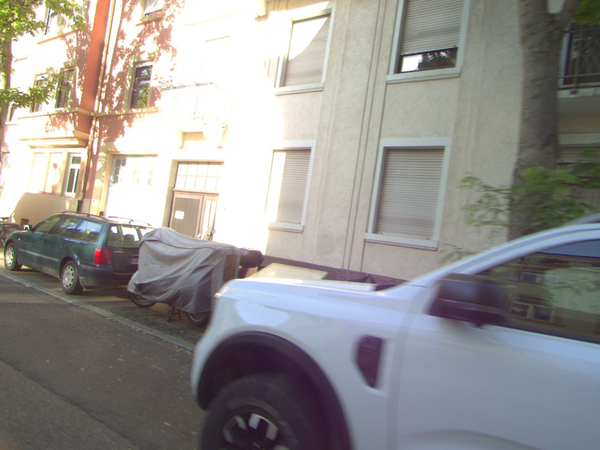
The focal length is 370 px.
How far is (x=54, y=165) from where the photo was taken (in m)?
16.2

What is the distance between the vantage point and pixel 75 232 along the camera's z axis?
735 centimetres

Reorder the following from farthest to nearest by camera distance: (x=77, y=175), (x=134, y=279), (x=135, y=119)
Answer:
(x=77, y=175), (x=135, y=119), (x=134, y=279)

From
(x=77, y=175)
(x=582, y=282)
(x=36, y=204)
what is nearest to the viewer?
(x=582, y=282)

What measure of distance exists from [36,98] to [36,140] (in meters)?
4.83

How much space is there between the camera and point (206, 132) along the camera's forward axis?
1033 centimetres

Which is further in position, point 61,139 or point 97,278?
point 61,139

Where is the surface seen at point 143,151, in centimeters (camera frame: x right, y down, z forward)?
(-528, -237, 1281)

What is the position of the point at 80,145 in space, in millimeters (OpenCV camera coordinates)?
(-8406, -2907, 14680)

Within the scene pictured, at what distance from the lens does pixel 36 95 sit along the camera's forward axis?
12.4 m

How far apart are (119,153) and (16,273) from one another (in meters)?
6.26

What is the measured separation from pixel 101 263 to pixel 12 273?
3.40 m

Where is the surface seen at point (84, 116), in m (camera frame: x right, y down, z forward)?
(-8.04, -3.89, 14.33)

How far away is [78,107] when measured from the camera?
46.6ft

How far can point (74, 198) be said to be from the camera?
15.1m

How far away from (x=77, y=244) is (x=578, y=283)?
7.75 metres

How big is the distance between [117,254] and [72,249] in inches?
35.4

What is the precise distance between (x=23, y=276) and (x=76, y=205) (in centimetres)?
695

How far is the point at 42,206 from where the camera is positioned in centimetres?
1597

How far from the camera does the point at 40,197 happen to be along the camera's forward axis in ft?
53.0

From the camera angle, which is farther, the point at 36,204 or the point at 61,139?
the point at 36,204

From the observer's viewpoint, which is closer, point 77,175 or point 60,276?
point 60,276

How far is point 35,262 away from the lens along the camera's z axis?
312 inches
